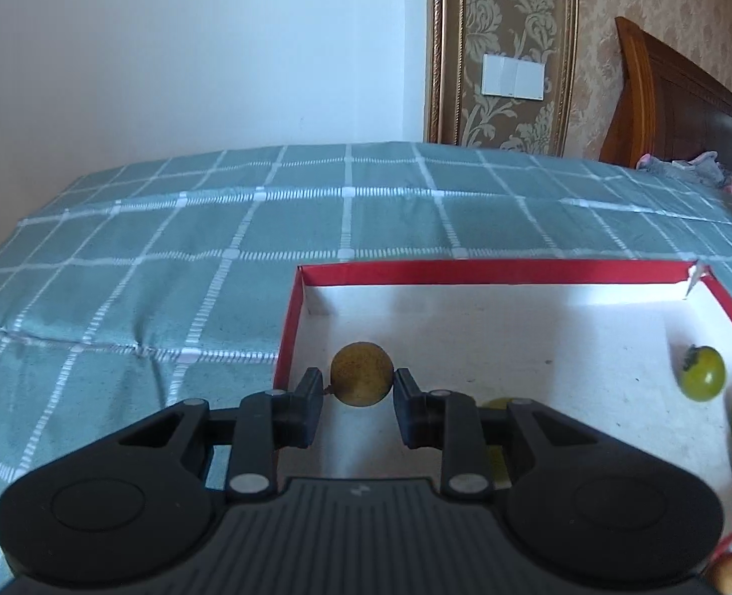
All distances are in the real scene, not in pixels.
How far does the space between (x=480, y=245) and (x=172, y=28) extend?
0.666m

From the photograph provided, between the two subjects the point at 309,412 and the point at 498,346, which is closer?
the point at 309,412

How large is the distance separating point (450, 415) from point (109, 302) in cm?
25.8

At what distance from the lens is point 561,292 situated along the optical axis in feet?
0.728

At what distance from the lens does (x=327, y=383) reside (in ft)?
0.610

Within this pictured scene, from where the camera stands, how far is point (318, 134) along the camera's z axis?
2.340 feet

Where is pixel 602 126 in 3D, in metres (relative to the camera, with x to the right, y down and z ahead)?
(0.709, -0.499, 0.862)

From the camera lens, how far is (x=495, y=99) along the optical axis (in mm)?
682

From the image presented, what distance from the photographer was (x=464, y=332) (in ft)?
0.693

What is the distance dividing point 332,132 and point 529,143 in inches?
18.20

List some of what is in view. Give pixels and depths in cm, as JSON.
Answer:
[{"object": "yellow-green fruit", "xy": [361, 375], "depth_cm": 15.4}, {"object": "red tray", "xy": [495, 272], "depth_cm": 21.6}]

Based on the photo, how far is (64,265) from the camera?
270mm

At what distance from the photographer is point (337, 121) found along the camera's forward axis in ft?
2.325

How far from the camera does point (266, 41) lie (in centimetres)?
56.5

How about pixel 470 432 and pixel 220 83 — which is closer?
pixel 470 432

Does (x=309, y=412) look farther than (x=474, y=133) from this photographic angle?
No

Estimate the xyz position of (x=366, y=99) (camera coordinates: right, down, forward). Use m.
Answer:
(0.003, -0.409, 0.695)

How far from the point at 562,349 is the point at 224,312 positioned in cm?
21.2
